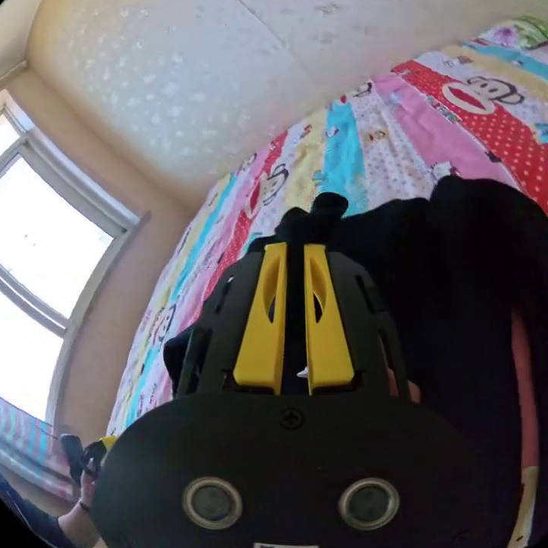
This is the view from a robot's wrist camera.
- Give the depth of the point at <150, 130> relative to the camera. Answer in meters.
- 1.005 m or so.
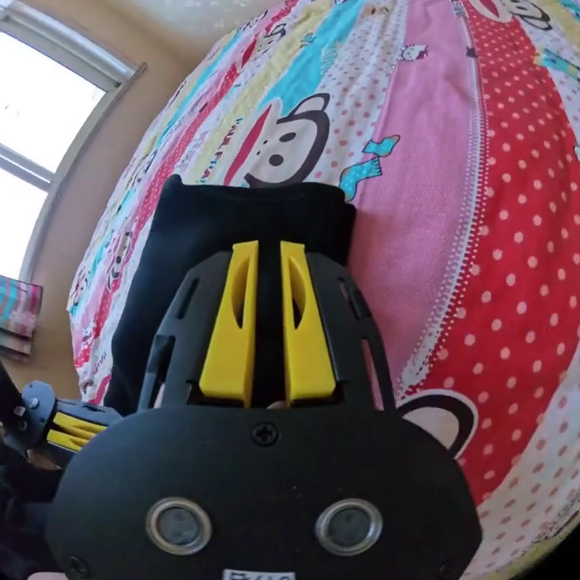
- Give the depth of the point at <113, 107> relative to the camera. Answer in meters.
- 0.801 m or so.
